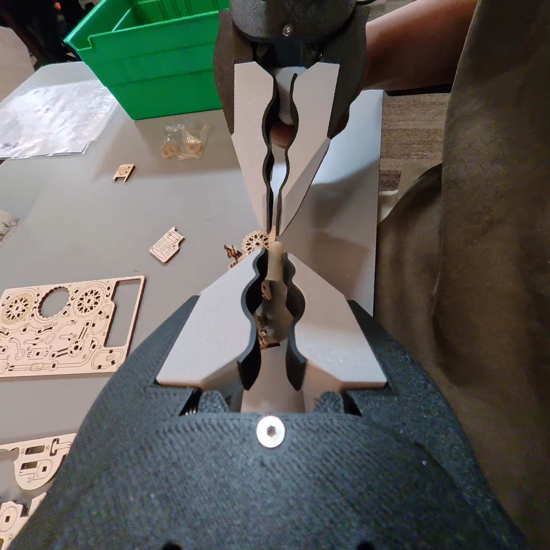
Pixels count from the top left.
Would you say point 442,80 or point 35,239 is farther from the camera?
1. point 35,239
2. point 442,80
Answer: 1
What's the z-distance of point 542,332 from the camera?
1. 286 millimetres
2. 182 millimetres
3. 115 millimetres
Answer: 3
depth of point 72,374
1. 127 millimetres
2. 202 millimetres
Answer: 2
